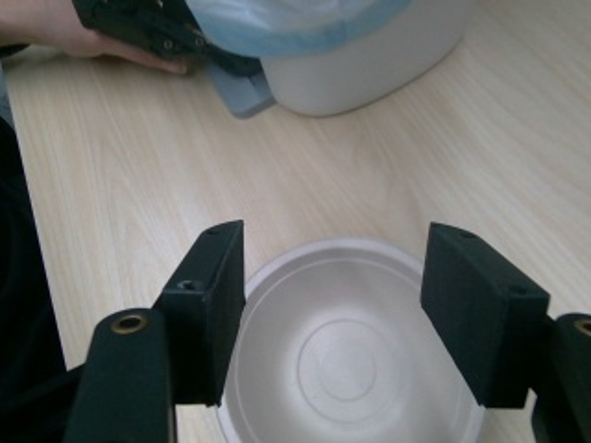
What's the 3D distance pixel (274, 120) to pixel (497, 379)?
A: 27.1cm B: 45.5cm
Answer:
A
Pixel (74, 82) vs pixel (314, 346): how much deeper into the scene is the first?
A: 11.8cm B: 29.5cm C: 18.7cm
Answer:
A
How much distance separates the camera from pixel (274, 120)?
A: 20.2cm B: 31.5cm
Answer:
B
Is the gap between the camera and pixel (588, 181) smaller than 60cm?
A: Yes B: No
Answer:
A
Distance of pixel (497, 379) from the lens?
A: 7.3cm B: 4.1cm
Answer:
A
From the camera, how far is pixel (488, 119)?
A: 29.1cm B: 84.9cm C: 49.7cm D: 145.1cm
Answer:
A
